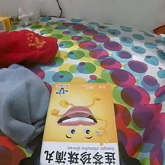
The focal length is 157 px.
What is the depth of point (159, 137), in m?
0.112
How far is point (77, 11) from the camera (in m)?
0.294
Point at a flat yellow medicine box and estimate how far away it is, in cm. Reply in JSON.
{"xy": [80, 135], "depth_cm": 10.3}
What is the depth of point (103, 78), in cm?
18.1
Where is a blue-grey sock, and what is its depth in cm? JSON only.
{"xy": [14, 105], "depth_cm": 10.8}
